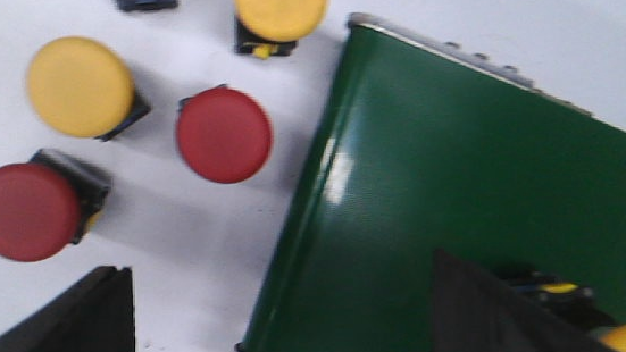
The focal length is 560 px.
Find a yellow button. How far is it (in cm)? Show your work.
Position in the image: (80, 82)
Edges: (41, 49), (116, 124)
Size in pixels = sqrt((116 - 41)^2 + (124 - 49)^2) = 106 px
Physical size: about 3.8 cm
Depth = focal length * physical size / size in pixels = 560 * 3.8 / 106 = 20.1 cm
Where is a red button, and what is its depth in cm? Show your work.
Position in the image: (26, 212)
Edges: (25, 164), (25, 260)
Size in pixels = 260 - 164 = 96 px
Physical size: about 3.7 cm
Depth = focal length * physical size / size in pixels = 560 * 3.7 / 96 = 21.6 cm
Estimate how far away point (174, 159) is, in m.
0.29
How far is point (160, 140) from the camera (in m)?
0.29
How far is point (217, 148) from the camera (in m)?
0.22
